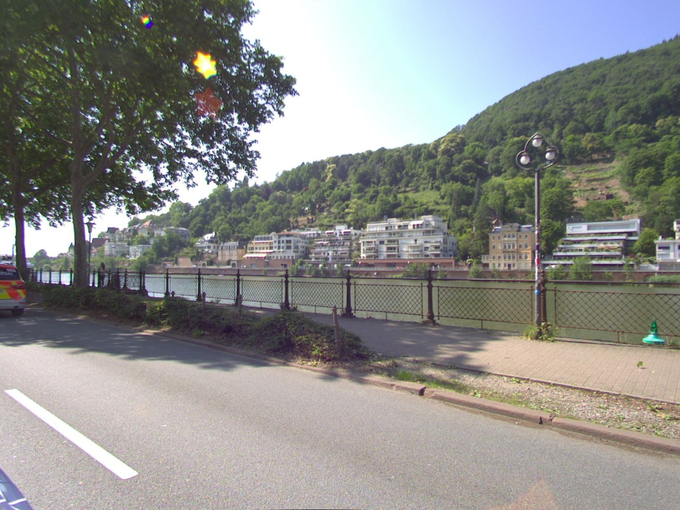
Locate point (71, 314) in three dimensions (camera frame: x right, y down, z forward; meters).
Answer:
(-8.79, 1.89, 13.49)

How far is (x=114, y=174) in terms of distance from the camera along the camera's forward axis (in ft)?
90.3

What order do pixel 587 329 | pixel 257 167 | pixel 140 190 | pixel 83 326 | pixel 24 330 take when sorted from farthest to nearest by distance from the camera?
1. pixel 140 190
2. pixel 257 167
3. pixel 83 326
4. pixel 24 330
5. pixel 587 329

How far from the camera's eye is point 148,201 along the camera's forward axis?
30.5 meters

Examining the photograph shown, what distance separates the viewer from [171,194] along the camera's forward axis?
96.7 feet

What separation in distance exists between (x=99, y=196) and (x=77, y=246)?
14.5 metres

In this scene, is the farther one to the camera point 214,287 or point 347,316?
point 214,287

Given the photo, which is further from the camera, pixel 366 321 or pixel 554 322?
pixel 366 321

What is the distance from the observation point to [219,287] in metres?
15.7

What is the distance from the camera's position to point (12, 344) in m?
7.78

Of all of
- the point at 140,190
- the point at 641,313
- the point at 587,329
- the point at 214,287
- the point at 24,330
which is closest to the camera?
the point at 641,313

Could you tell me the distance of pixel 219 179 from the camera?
23.4 meters

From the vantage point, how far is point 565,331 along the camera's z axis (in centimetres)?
840

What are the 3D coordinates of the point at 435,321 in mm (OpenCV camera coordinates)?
(2251, 1513, 10133)

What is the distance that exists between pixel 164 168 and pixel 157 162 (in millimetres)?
918

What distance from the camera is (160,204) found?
28623mm

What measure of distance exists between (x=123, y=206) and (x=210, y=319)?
90.8 ft

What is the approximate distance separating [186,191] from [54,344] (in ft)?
58.7

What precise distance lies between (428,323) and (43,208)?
1652 inches

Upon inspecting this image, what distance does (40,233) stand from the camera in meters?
49.8

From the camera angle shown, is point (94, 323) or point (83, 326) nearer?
point (83, 326)

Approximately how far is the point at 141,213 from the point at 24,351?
26.9m

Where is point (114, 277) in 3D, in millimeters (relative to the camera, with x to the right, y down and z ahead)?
(-13772, 1349, 25217)
